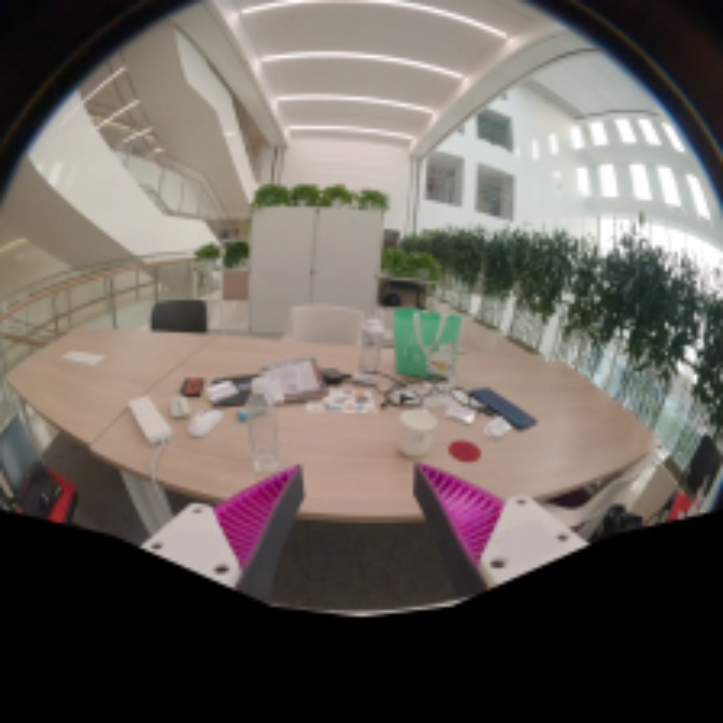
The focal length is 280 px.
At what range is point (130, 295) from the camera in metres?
3.067

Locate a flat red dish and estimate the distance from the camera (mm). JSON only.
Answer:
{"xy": [469, 450], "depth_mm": 697}

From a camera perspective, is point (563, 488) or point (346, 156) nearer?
point (563, 488)

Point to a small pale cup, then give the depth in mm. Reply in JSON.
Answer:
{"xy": [414, 434], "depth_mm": 629}

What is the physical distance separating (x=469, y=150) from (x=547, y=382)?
7.544m

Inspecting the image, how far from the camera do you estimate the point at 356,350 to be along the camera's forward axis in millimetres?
1390

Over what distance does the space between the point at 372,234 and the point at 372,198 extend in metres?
0.492

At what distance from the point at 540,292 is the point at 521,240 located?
0.763 m

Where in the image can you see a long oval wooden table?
[130, 459]

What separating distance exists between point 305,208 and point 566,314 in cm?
323.7

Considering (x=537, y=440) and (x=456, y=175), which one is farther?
(x=456, y=175)

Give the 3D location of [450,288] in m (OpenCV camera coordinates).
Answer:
(1.591, -1.301, 4.888)

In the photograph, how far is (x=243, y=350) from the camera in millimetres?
1225

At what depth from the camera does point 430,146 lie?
607.9cm

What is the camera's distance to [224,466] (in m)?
0.545

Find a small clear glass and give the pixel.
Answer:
[263,434]

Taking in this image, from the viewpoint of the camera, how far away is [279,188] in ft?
9.187

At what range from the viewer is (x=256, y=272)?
123.30 inches

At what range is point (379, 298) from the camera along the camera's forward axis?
12.218 ft

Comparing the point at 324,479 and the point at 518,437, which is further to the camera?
the point at 518,437

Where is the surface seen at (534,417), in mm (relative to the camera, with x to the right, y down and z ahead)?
(612, 208, 861)
